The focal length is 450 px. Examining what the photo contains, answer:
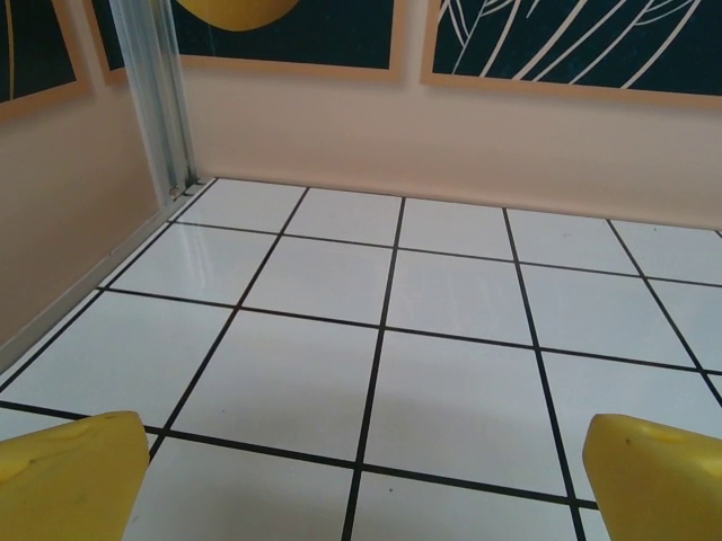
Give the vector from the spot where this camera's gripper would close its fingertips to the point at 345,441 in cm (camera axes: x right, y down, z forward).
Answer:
(-0.8, 5.1, 13.1)

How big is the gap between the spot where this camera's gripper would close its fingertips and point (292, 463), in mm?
137

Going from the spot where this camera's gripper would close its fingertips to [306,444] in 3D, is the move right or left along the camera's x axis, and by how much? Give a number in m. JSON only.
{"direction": "left", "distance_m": 0.028}

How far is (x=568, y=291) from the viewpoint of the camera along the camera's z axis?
1.103 ft

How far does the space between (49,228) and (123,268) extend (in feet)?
0.212

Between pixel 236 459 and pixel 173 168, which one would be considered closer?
pixel 236 459

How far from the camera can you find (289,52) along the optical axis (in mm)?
436

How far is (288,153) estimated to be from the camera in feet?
1.609

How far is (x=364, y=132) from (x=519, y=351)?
28.5 centimetres

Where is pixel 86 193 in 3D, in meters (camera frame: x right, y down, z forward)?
(-0.231, -0.068, 0.374)

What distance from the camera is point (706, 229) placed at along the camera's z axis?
0.445 m

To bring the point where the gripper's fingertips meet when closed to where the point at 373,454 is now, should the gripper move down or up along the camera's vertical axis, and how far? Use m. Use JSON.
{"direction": "down", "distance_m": 0.055}

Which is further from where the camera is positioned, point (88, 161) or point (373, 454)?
point (88, 161)

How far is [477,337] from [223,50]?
37.3 cm

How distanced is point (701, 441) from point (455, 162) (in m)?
0.419

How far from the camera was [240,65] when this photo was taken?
449 millimetres

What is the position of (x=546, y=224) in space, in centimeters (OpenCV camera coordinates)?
(17.7, -4.6, 42.1)

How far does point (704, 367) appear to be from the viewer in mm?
275

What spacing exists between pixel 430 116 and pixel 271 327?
0.279m

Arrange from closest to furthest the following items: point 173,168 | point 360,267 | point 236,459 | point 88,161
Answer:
point 236,459
point 360,267
point 88,161
point 173,168

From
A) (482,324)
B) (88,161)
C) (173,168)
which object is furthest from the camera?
(173,168)

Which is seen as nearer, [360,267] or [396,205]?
[360,267]

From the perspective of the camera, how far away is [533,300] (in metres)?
0.326

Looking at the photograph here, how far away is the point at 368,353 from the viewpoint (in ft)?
0.904

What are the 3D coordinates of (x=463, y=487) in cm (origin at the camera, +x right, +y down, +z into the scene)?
(4.9, 10.1, 20.9)

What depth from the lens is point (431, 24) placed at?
1.325ft

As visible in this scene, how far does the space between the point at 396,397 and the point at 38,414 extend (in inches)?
7.44
